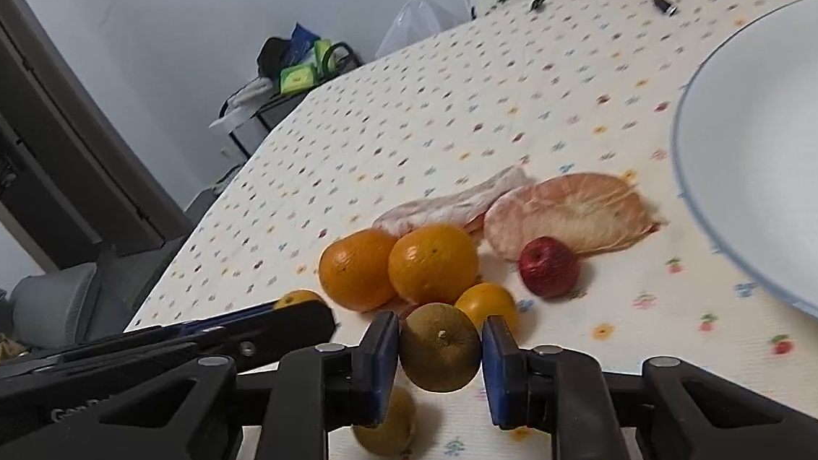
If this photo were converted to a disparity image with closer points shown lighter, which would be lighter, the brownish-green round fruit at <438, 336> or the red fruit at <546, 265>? the brownish-green round fruit
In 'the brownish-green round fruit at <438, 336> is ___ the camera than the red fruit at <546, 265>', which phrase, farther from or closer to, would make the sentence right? closer to
